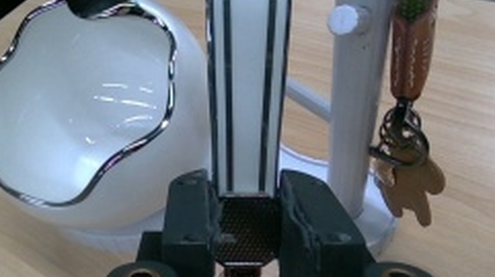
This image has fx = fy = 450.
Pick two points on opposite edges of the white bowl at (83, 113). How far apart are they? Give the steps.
True span ≈ 11.9 cm
Opposite edges: (24, 205), (176, 19)
Span in the image = sqrt((176 - 24)^2 + (205 - 19)^2) = 240 px
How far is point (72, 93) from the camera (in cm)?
28.8
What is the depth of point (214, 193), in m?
0.098
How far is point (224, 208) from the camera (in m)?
0.098
